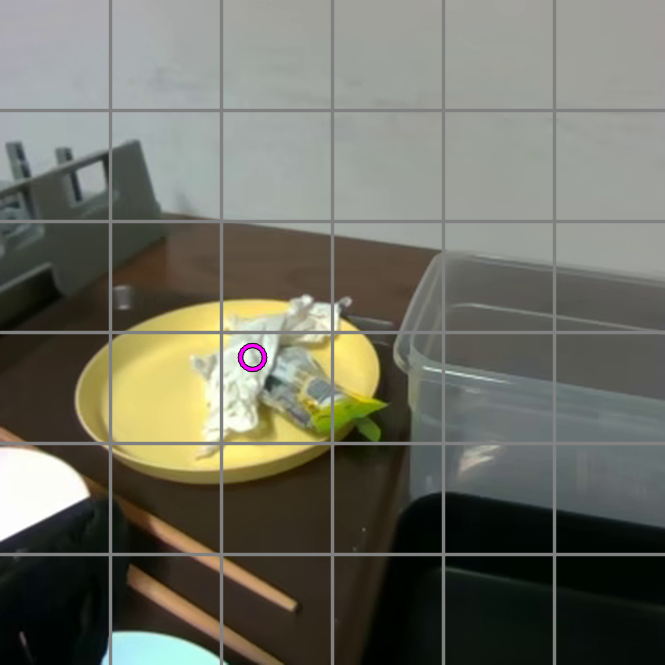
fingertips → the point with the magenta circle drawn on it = 29.6 centimetres.
